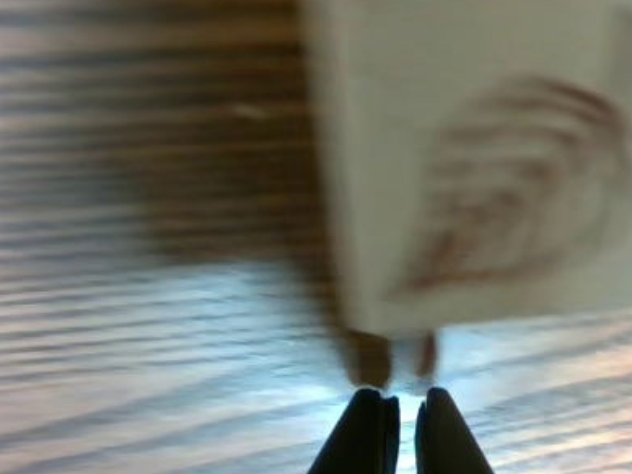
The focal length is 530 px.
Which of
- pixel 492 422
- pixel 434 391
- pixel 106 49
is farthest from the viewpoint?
pixel 492 422

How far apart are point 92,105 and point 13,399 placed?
6.0 centimetres

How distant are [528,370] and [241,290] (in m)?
0.056

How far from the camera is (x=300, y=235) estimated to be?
3.12 inches

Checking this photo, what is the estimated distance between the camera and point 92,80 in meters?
0.066

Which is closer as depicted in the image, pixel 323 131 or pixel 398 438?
pixel 323 131

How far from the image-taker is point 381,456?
0.072 metres

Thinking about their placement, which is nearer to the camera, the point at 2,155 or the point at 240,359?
the point at 2,155

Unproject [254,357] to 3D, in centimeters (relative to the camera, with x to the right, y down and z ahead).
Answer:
(-1.0, 2.1, 9.4)

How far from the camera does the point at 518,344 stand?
3.65 inches

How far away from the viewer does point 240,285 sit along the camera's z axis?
0.085m

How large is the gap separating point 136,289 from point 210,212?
0.019 m

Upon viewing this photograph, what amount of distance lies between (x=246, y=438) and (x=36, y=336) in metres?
0.042

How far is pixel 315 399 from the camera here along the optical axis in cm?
10.1

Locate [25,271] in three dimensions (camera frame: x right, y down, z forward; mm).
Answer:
(-42, 5, 83)

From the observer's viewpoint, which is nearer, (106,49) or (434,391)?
(106,49)

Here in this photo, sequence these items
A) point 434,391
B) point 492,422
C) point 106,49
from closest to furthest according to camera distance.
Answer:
point 106,49 → point 434,391 → point 492,422

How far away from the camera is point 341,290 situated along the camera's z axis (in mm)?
85

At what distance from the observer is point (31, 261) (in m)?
0.082

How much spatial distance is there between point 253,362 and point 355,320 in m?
0.020

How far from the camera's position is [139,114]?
0.226ft

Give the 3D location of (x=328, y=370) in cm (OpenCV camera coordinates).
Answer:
(0.2, 2.4, 9.6)
